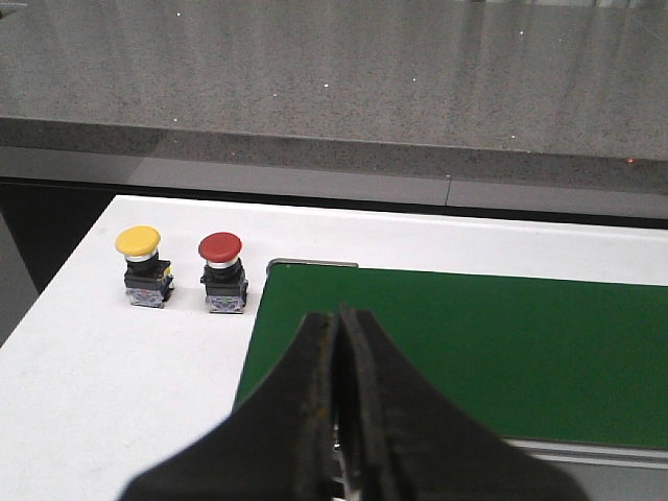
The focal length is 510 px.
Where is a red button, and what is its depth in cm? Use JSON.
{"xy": [219, 247], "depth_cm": 46.6}
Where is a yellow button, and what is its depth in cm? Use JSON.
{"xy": [138, 240], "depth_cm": 47.1}
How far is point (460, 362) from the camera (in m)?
0.374
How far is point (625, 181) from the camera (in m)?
0.584
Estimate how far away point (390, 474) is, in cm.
5.3
